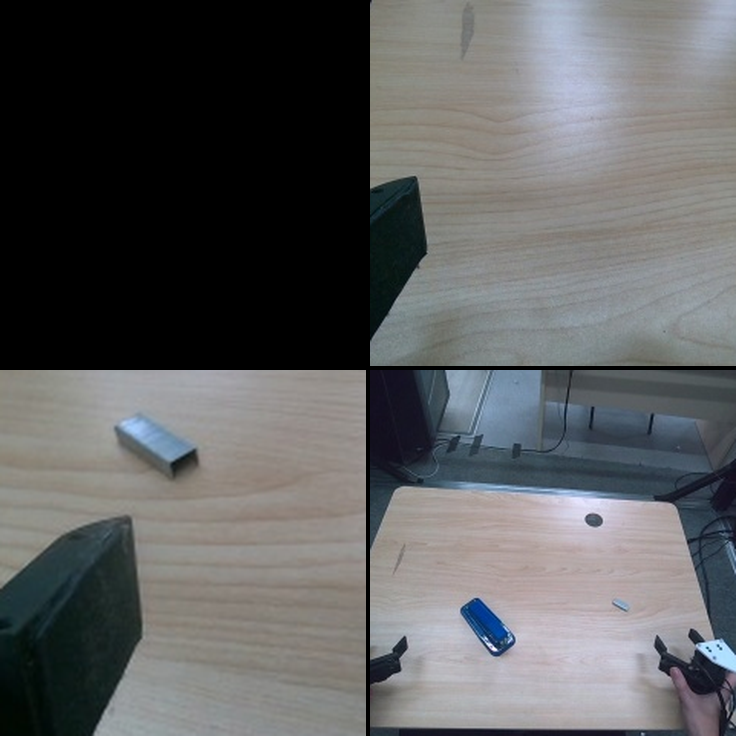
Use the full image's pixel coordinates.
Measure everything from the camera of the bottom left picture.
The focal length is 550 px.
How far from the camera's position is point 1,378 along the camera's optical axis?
282mm

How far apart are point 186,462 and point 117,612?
4.82 inches

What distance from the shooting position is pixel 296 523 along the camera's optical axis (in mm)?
177

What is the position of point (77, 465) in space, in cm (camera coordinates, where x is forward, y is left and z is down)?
(22.0, 3.8, -3.3)

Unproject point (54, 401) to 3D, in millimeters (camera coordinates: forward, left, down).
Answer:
(259, 55, -67)

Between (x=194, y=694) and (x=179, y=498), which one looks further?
(x=179, y=498)

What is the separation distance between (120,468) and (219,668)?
98 millimetres

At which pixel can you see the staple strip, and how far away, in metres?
(158, 444), 0.207 metres

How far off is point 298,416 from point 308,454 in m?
0.026

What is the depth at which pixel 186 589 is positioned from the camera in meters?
0.166

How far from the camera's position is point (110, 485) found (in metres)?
0.208

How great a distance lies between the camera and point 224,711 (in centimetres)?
13.6

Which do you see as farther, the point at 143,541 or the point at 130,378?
the point at 130,378

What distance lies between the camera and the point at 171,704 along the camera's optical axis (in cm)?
14.1

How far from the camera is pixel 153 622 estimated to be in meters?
0.160

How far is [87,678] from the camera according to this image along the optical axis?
82mm

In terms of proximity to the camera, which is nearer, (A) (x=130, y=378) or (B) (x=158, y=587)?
(B) (x=158, y=587)

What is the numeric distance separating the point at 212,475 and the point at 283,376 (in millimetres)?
75
